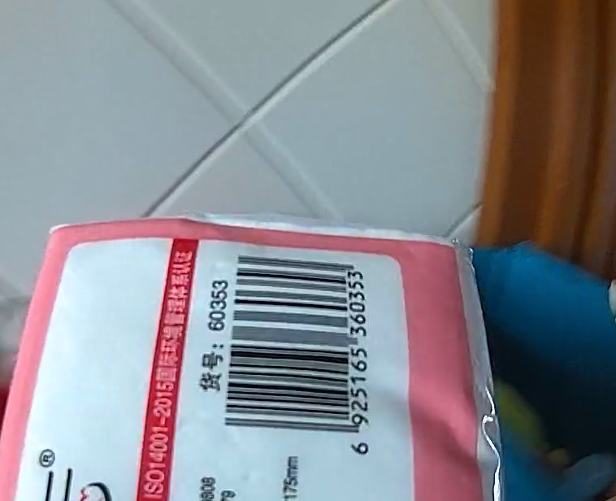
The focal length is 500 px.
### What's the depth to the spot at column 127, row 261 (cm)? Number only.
9.0

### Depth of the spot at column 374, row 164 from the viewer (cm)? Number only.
82.4

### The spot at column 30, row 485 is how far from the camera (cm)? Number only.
6.4

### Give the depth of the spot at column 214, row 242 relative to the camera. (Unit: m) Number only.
0.095

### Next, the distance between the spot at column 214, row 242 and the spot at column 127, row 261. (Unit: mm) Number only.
17

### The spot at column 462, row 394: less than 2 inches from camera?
no

